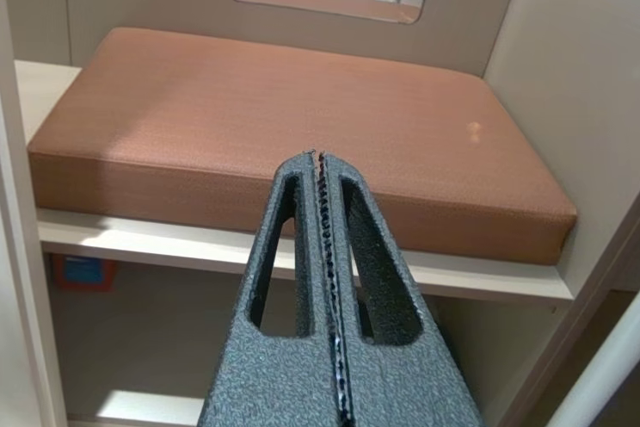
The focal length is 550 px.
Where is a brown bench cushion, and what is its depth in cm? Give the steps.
Position in the image: (185, 113)
Endpoints: (50, 113), (547, 170)
Size in pixels = √((547 − 50)² + (170 − 113)²) = 500 px
Real size ≈ 64.3 cm
Depth = focal length × real size / size in pixels = 550 × 64.3 / 500 = 70.7 cm
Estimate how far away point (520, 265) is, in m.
0.682
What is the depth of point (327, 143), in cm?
70.8
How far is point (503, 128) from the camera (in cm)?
80.4
